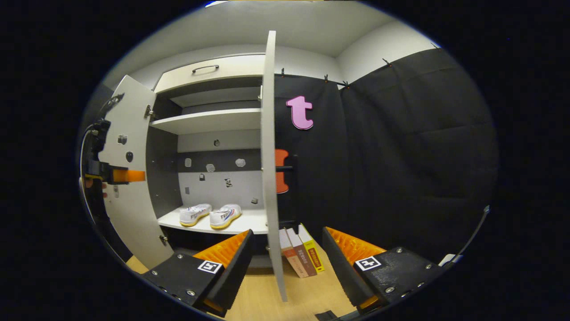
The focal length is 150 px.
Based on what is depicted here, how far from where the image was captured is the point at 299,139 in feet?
3.10

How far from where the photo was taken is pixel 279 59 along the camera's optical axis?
1057mm

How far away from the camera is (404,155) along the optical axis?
23.04 inches

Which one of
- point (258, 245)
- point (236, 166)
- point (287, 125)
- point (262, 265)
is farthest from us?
point (287, 125)

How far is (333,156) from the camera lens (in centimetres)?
96.1

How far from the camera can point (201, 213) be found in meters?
0.49

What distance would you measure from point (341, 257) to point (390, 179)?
0.83 meters

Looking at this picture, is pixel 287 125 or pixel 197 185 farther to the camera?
pixel 287 125

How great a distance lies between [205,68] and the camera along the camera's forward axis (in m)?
0.41

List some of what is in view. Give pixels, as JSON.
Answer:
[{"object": "wood-grain floor", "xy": [307, 294]}]

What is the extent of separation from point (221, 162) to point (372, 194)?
0.95m

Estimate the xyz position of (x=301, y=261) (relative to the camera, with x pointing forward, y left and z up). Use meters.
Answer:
(0.438, -0.066, -0.442)

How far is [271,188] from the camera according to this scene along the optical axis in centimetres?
18.2

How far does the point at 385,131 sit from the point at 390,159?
0.21 meters

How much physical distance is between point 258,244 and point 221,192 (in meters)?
0.37

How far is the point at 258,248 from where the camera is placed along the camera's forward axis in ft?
1.79

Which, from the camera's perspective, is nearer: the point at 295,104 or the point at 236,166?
the point at 236,166

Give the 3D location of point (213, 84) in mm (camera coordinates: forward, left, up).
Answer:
(464, 310, 395)
